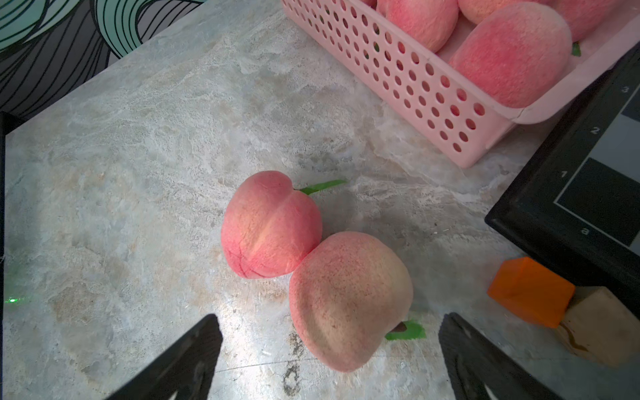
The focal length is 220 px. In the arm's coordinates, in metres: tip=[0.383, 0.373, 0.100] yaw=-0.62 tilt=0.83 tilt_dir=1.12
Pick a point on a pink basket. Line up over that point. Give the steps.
Pink basket: at (443, 104)
Where the gripper would land: (336, 317)
Gap right in the image ~ 0.080 m
Gap up in the image ~ 0.137 m
Image right, in the arm's axes = (cos(yaw), sin(yaw)) = (cos(-0.62), sin(-0.62)) = (0.814, -0.581)
Image up, in the arm's axes = (-sin(yaw), cos(yaw)) = (0.581, 0.814)
Move = gap right * image right + gap up * image up = 0.080 * (0.814, -0.581) + 0.137 * (0.581, 0.814) = (0.145, 0.065) m
Goal = tip + move = (0.383, 0.373) + (0.145, 0.065) = (0.528, 0.438) m
Distance to move = sqrt(0.145**2 + 0.065**2) = 0.159 m
Lined up before moving (within 0.02 m)? 0.159 >= 0.02, so no
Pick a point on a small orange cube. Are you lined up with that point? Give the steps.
Small orange cube: at (527, 289)
Where the gripper would land: (336, 317)
Gap right in the image ~ 0.119 m
Gap up in the image ~ 0.015 m
Image right, in the arm's axes = (cos(yaw), sin(yaw)) = (cos(-0.62), sin(-0.62)) = (0.814, -0.581)
Image up, in the arm's axes = (-sin(yaw), cos(yaw)) = (0.581, 0.814)
Move = gap right * image right + gap up * image up = 0.119 * (0.814, -0.581) + 0.015 * (0.581, 0.814) = (0.106, -0.057) m
Goal = tip + move = (0.383, 0.373) + (0.106, -0.057) = (0.489, 0.316) m
Distance to move = sqrt(0.106**2 + (-0.057)**2) = 0.120 m
Lined up (within 0.02 m)? 0.120 >= 0.02, so no
